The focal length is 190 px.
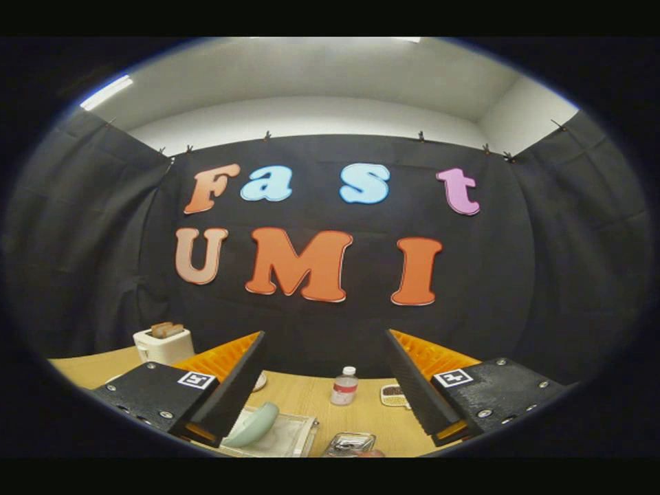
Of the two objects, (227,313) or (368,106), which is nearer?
(227,313)

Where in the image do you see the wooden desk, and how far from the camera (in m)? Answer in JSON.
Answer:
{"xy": [301, 395], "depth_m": 0.445}

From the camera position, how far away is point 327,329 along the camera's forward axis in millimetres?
566

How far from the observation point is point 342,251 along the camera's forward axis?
0.592 metres

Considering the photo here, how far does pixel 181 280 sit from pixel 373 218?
0.801m

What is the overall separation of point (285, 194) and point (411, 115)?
3.057 feet

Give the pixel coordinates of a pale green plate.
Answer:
(254, 424)

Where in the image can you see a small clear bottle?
(344, 386)

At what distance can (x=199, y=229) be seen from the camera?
0.636 meters

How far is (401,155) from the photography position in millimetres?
625

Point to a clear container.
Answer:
(349, 444)

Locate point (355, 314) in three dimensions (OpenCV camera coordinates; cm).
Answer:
(8.1, 21.2, 56.9)

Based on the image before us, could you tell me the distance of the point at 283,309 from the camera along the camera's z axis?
0.579 meters

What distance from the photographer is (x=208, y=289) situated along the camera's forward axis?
0.598m

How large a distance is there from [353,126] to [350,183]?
47.6cm

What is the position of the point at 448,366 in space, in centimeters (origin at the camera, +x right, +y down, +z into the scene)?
(6.3, 6.2, 7.2)

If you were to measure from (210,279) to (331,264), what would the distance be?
1.520 ft

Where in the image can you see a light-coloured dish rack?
[287,436]

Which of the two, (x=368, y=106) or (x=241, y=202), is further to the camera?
(x=368, y=106)

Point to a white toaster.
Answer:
(163, 344)

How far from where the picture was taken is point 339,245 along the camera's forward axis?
0.595m

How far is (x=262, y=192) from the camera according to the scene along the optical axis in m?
0.638
